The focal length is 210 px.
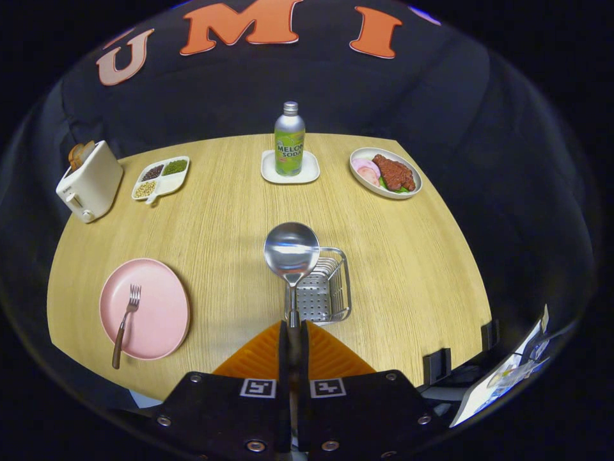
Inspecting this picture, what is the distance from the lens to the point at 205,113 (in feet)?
1.80

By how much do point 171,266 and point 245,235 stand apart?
6.25 inches

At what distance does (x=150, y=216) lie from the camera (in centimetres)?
38.1

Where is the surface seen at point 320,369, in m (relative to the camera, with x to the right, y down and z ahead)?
(0.008, 0.073, 0.076)

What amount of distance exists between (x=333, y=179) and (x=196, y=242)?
343mm

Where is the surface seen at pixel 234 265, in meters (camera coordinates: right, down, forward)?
(-0.123, 0.068, 0.338)

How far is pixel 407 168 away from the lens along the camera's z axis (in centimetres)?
49.6

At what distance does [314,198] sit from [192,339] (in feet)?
1.27

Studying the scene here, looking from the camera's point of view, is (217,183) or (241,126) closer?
(217,183)

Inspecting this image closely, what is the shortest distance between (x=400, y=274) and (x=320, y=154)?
0.41m

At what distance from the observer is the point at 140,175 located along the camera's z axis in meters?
0.44

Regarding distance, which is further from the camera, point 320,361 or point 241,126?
point 241,126

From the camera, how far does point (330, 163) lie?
1.720 feet

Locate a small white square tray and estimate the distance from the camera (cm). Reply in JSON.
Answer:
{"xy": [272, 171], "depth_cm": 48.6}

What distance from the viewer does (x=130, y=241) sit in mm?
336

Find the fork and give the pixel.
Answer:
[117,352]

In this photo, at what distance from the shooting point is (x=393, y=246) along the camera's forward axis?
15.03 inches

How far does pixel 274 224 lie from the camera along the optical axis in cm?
39.5
